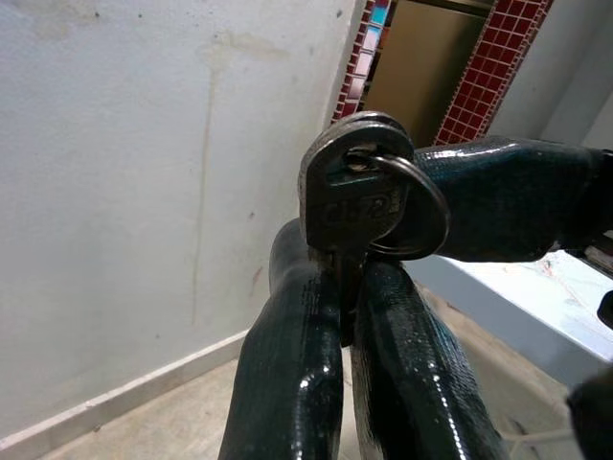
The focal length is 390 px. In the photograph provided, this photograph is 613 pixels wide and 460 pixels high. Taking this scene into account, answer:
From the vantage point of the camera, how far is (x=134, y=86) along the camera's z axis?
1.779ft

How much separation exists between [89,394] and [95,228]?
39.9 centimetres

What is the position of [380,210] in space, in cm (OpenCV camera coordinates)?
(1.3, -0.4, 7.5)

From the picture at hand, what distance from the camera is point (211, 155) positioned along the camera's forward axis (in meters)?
0.694

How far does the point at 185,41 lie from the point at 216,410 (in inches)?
31.65

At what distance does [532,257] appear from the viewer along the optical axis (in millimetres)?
109

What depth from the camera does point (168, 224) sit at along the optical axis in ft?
2.301

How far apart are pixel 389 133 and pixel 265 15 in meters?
0.660

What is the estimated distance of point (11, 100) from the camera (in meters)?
0.453

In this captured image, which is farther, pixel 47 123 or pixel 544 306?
pixel 47 123

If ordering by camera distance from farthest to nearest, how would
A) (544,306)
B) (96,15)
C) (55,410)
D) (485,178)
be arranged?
1. (55,410)
2. (96,15)
3. (544,306)
4. (485,178)

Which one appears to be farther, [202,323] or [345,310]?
[202,323]

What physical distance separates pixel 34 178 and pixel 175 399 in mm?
632

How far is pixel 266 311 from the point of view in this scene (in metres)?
0.070

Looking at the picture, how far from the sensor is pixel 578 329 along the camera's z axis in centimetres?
36.0

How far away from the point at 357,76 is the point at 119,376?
2.682 feet

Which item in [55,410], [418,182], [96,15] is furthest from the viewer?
[55,410]

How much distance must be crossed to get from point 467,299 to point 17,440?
32.69 inches

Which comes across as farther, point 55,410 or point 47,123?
point 55,410

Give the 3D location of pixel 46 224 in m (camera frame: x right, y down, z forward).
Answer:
(-0.384, -0.007, 0.549)

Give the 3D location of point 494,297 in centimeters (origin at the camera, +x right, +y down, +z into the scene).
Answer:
(18.1, 6.8, 38.5)

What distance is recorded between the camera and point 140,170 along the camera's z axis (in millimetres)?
611

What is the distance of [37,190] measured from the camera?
52.0 cm
